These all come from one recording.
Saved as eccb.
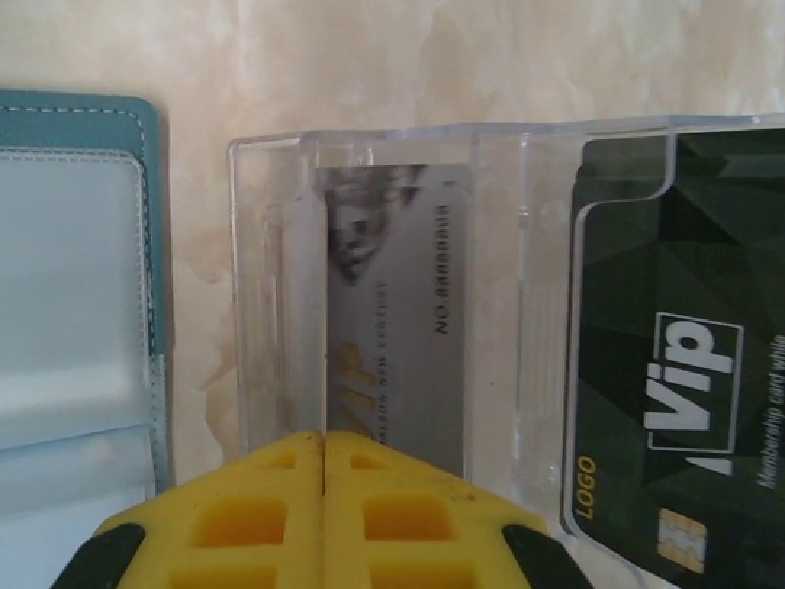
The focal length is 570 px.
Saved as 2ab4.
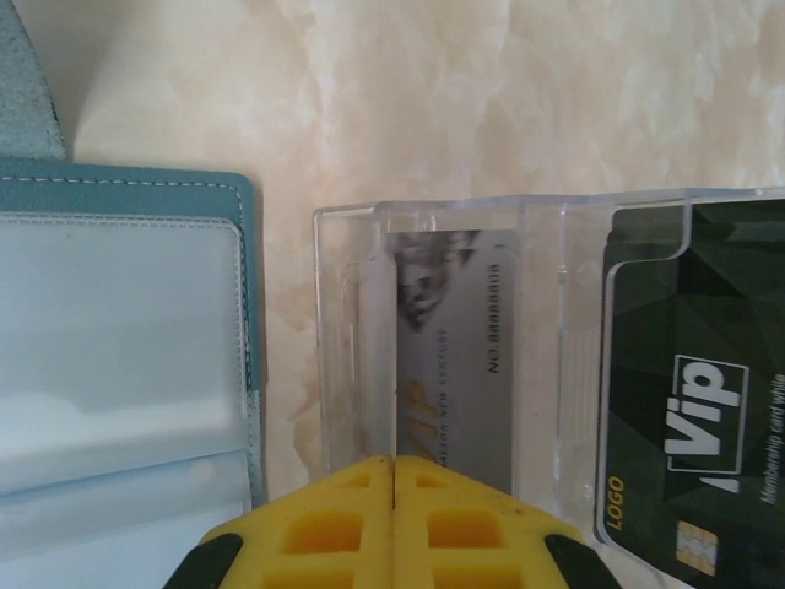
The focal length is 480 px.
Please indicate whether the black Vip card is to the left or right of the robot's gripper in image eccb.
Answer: Right.
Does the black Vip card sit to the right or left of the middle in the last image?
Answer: Right.
